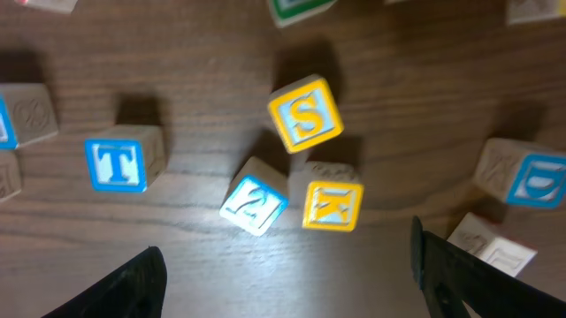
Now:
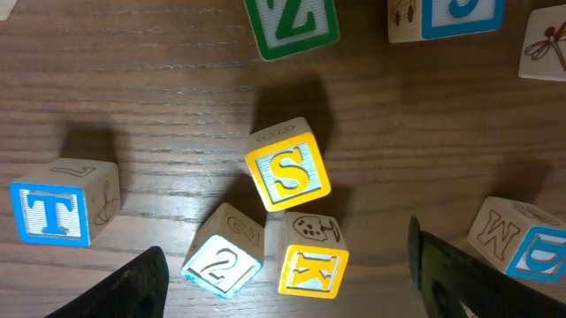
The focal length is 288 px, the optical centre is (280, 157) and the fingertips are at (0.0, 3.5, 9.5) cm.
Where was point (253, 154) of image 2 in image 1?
[275, 102]
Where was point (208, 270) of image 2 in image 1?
[243, 209]
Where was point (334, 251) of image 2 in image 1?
[350, 185]
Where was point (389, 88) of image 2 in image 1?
[388, 44]
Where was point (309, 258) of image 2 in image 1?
[328, 193]
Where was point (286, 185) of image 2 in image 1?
[304, 127]
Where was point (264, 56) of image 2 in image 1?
[280, 18]
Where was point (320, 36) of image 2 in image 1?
out of view
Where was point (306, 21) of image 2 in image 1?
out of view
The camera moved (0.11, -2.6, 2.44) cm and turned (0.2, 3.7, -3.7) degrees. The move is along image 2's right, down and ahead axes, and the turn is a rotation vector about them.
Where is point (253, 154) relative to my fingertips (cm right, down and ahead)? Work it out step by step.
Same point in image 1: (275, 102)
Lens distortion: small
Corrected for the turn = (275, 102) rotated by (-0.2, -3.7, 3.7) degrees = (260, 102)
Shift in y = 102 - 154 = -52 px
Pixels from centre = 102 - 157 = -55 px
Depth = (focal length · move down - pixels from centre · move ahead) / shift = (288 · (-2.6) - (-55) · 2.44) / (-52) = (-748.8 - (-134.2)) / (-52) = -614.6 / (-52) = 11.8 cm
Right of the camera = (x - centre x) · depth / focal length = (253 - 280) · 11.8 / 288 = -1.1 cm
Down from the camera = (y - centre y) · depth / focal length = (154 - 157) · 11.8 / 288 = -0.1 cm
Offset = (right, down, depth) - fingertips = (-1.1, -0.1, 11.8) - (0.0, 3.5, 9.5) = (-1.1, -3.6, 2.3) cm
Between the fingers? no
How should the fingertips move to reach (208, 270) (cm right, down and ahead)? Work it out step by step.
Same point in image 1: (243, 209)
Lens distortion: small
Corrected for the turn = (243, 209) rotated by (-0.2, -3.7, 3.7) degrees = (221, 207)
Shift in y = 207 - 270 = -63 px
Pixels from centre = 207 - 157 = 50 px
Depth = (focal length · move down - pixels from centre · move ahead) / shift = (288 · (-2.6) - 50 · 2.44) / (-63) = (-748.8 - 122) / (-63) = -870.8 / (-63) = 13.8 cm
Right of the camera = (x - centre x) · depth / focal length = (208 - 280) · 13.8 / 288 = -3.5 cm
Down from the camera = (y - centre y) · depth / focal length = (270 - 157) · 13.8 / 288 = 5.4 cm
Offset = (right, down, depth) - fingertips = (-3.5, 5.4, 13.8) - (0.0, 3.5, 9.5) = (-3.5, 1.9, 4.3) cm
Between the fingers? no
